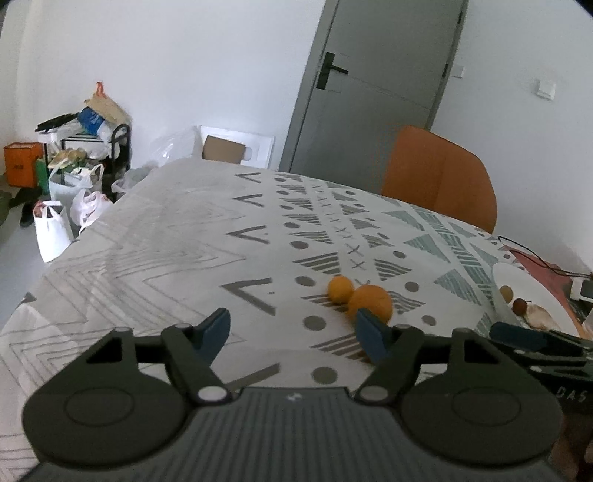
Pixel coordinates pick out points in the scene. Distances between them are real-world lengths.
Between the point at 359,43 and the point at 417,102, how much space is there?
519 mm

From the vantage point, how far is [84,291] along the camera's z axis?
165mm

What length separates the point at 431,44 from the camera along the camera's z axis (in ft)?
3.98

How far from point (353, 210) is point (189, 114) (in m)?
1.44

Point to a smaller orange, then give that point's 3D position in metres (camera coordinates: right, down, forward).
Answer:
[341,288], at (0.040, 0.034, 0.232)

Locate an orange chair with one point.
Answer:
(441, 177)

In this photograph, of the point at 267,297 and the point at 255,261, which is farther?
the point at 255,261

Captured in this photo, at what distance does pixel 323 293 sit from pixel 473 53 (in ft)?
5.88

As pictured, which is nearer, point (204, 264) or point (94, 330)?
point (94, 330)

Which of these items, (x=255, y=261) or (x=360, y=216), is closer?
(x=255, y=261)

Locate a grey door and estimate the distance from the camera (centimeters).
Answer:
(373,81), 137.3 centimeters

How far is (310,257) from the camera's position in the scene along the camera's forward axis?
27.4cm

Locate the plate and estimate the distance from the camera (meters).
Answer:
[518, 273], 0.327 meters

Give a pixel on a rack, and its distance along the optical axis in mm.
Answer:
(128,148), 1445 mm

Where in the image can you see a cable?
[548, 266]

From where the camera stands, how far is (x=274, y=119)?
4.887 ft

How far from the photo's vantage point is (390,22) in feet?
3.77

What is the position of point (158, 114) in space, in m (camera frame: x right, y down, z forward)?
(-0.828, -0.813, 1.385)

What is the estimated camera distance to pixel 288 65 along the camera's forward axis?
1.31 m

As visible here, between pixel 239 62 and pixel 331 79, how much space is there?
0.54 metres

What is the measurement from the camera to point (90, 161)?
3.981 feet

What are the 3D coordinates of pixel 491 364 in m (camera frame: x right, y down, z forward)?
(0.058, 0.034, 0.060)

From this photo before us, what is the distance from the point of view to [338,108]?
1.47m
